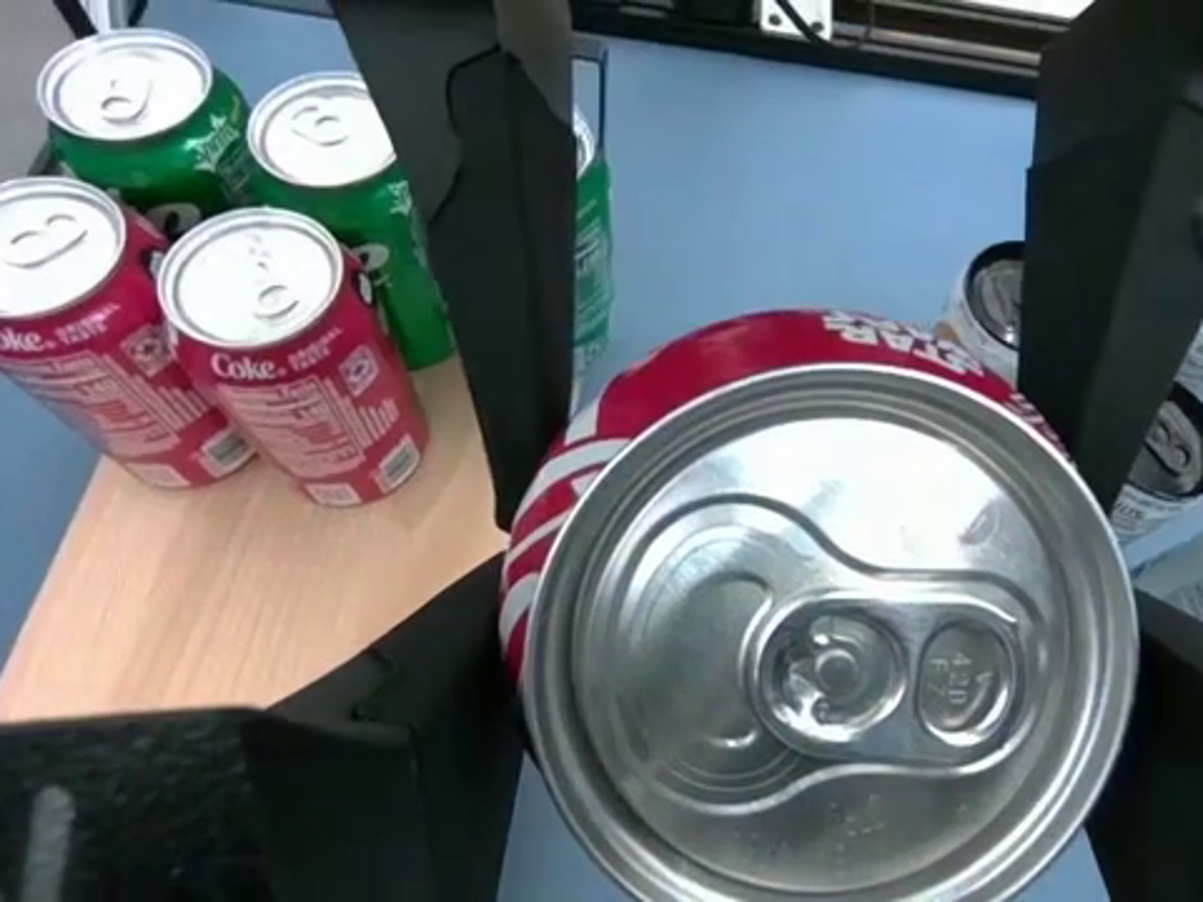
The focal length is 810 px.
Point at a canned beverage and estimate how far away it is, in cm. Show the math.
Position in the image: (38, 251)
Edges: (44, 403), (162, 250)
Span in the image = √((162 − 44)² + (403 − 250)²) = 193 px
Real span ≈ 6.4 cm
Depth = focal length × real span ÷ span in the image = 810 × 6.4 ÷ 193 = 26.9 cm
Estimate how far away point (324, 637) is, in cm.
32.7
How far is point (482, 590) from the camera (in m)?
0.090
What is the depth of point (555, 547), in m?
0.074
